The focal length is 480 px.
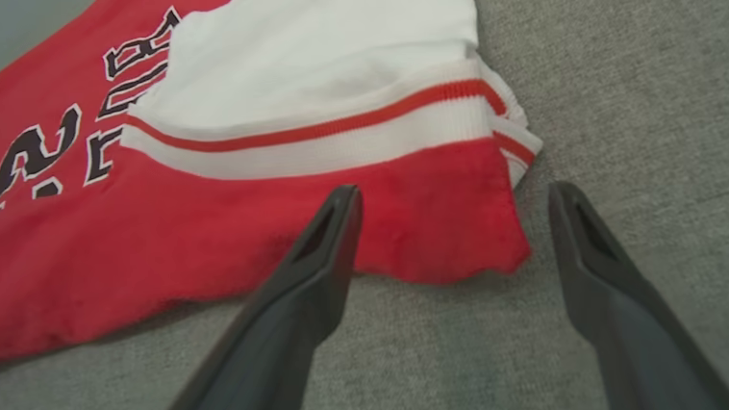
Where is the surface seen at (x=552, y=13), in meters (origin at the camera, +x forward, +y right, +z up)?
(0.125, 0.054, 0.055)

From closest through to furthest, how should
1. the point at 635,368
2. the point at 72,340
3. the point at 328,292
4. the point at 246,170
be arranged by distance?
the point at 635,368, the point at 328,292, the point at 246,170, the point at 72,340

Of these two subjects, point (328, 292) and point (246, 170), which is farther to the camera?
point (246, 170)

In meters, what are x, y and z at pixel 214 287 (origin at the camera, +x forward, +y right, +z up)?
(0.161, -0.046, -0.025)

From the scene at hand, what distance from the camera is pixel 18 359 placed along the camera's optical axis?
208 mm

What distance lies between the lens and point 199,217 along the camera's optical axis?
0.17 m

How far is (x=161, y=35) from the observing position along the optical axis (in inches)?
9.30

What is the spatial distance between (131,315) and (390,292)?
99 mm

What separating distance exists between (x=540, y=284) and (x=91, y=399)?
0.16 metres

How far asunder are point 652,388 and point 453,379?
0.195 feet

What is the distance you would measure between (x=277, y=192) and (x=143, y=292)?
0.207 ft

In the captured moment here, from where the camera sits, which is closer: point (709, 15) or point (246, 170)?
point (709, 15)

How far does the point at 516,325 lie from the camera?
0.11 meters

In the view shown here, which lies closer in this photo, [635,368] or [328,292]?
[635,368]

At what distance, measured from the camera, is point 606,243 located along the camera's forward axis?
8.1 centimetres

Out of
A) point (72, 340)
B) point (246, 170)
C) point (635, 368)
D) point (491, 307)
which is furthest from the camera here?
point (72, 340)

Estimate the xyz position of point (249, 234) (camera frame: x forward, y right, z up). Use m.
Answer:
(0.154, -0.034, -0.009)

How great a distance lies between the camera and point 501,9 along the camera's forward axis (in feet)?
0.45

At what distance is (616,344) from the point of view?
0.07m

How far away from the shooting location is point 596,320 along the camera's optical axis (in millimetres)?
76

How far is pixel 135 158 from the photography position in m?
0.19

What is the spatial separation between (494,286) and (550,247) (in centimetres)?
1.6
